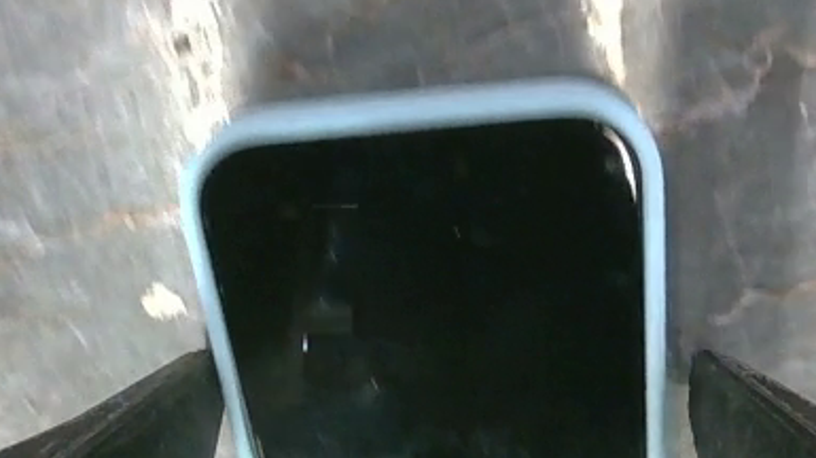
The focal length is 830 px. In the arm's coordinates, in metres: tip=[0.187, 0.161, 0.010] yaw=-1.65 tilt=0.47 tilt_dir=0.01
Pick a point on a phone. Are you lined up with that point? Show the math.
Phone: at (433, 263)
Spot straight below the gripper: (453, 372)
Error right in the picture ≈ -0.003 m
Error up in the picture ≈ 0.023 m
Picture right, in the arm's axes = (cos(yaw), sin(yaw)) = (cos(-1.65), sin(-1.65)) = (-0.079, -0.997)
Picture up, in the arm's axes = (-sin(yaw), cos(yaw)) = (0.997, -0.079)
Move = error right · picture right + error up · picture up = -0.003 · (-0.079, -0.997) + 0.023 · (0.997, -0.079) = (0.023, 0.001) m
Target = tip + move = (0.187, 0.161) + (0.023, 0.001) = (0.210, 0.162) m
Length of the move = √(0.023² + 0.001²) = 0.023 m
Lined up (within 0.02 m)? 0.023 ≥ 0.02, so no
